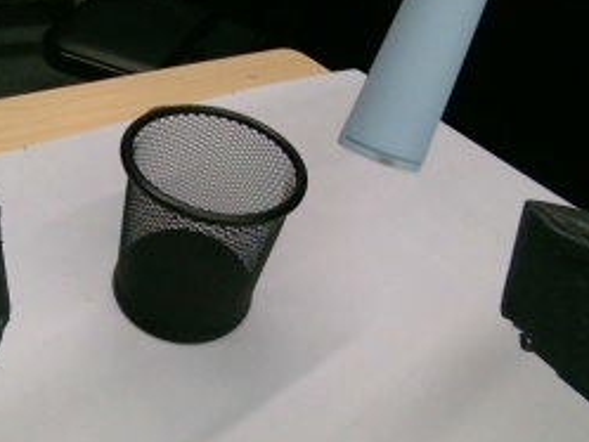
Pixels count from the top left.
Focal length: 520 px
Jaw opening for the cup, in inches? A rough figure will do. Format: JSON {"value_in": 3}
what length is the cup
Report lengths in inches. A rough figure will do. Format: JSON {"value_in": 5}
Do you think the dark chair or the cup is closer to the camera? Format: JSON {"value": "cup"}
